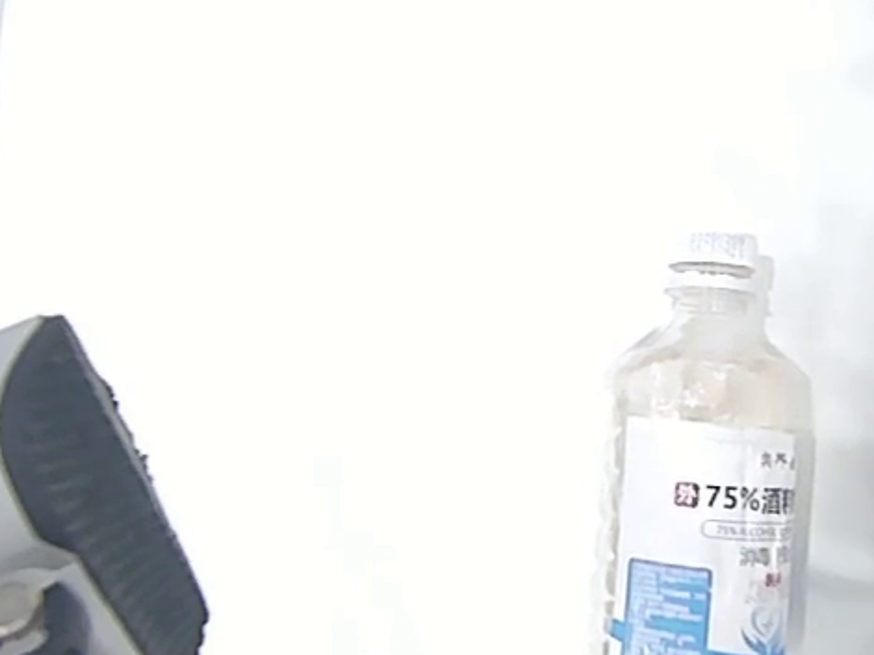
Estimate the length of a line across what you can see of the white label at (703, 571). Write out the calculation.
Physical size ≈ 5.5 cm
Endpoints: (616, 564), (791, 580)
Apparent size = √((791 - 616)² + (580 - 564)²) = 176 px
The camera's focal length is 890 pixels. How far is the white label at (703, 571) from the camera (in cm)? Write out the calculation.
Depth = focal length · physical size / apparent size = 890 · 5.5 / 176 = 27.8 cm
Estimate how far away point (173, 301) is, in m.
0.383
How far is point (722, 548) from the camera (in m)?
0.268
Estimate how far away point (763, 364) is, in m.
0.286
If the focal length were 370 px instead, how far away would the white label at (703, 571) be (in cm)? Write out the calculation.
Depth = focal length · physical size / apparent size = 370 · 5.5 / 176 = 11.6 cm
